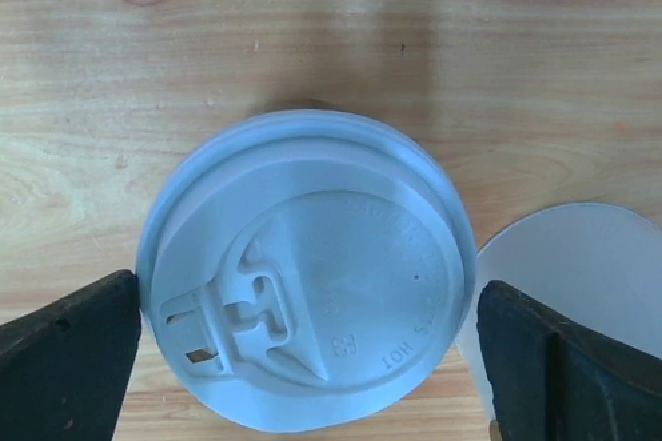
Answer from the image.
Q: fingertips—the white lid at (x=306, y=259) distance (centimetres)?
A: 2 cm away.
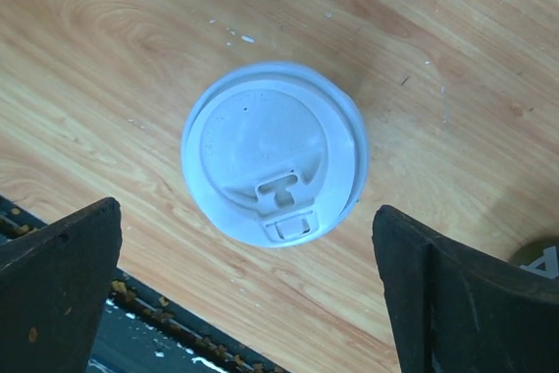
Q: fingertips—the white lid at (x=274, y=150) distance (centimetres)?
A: 5 cm away.
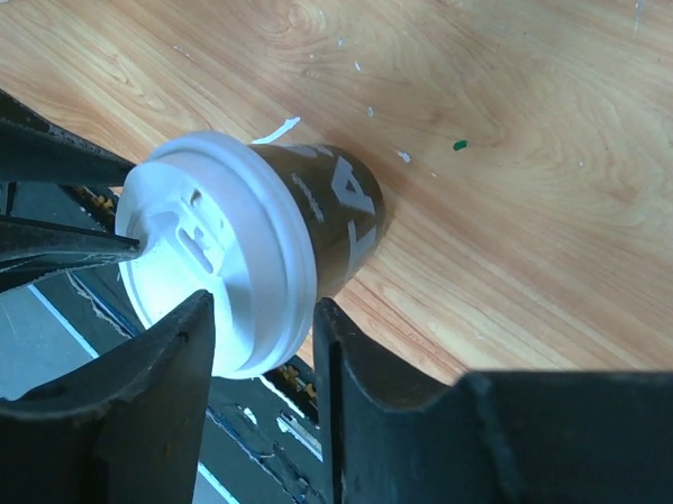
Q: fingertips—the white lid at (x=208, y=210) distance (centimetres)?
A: 3 cm away.
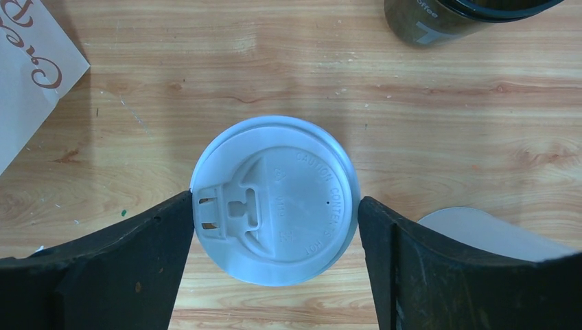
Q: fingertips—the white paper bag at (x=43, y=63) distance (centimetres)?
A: 19 cm away.
